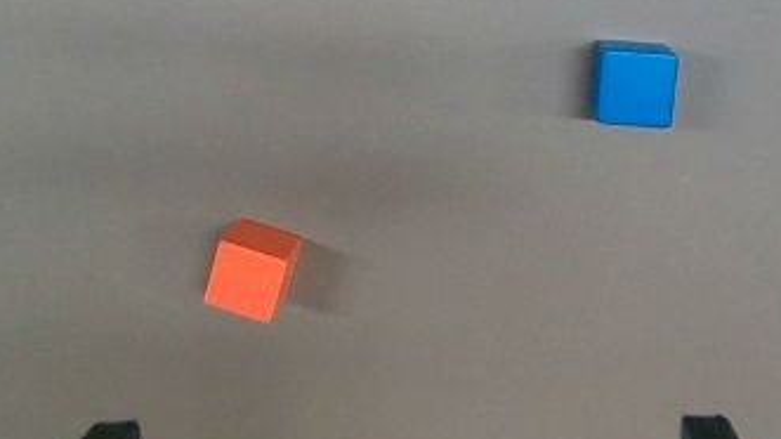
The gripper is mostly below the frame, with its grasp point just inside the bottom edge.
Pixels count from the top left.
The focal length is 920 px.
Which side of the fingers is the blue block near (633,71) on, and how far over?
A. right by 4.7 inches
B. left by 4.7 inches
A
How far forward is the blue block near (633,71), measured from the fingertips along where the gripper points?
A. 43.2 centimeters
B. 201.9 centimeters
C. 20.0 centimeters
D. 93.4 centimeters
A
